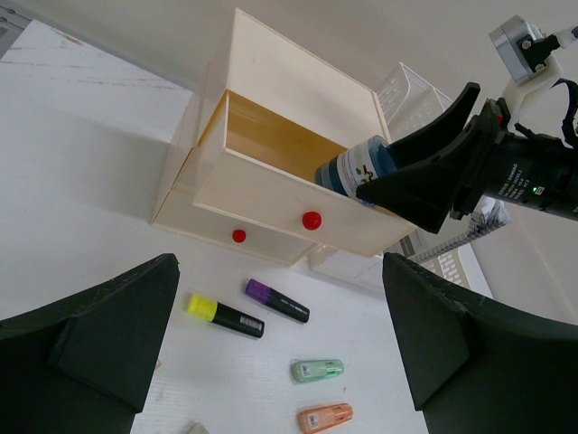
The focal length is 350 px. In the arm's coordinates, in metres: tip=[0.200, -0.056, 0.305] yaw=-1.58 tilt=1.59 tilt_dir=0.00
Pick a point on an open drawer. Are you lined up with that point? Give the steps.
Open drawer: at (272, 195)
Where the gripper would land, going straight down: (120, 409)
Error right in the picture ≈ 0.047 m
Error up in the picture ≈ 0.140 m
Picture right, in the arm's axes = (cos(yaw), sin(yaw)) = (cos(-1.58), sin(-1.58)) = (-0.009, -1.000)
Picture up, in the arm's axes = (-sin(yaw), cos(yaw)) = (1.000, -0.009)
Move = error right · picture right + error up · picture up = 0.047 · (-0.009, -1.000) + 0.140 · (1.000, -0.009) = (0.140, -0.048) m
Target = tip + move = (0.200, -0.056) + (0.140, -0.048) = (0.340, -0.104) m
Distance to move = √(0.140² + (-0.048)²) = 0.148 m
Lined up (within 0.02 m)? 0.148 ≥ 0.02, so no
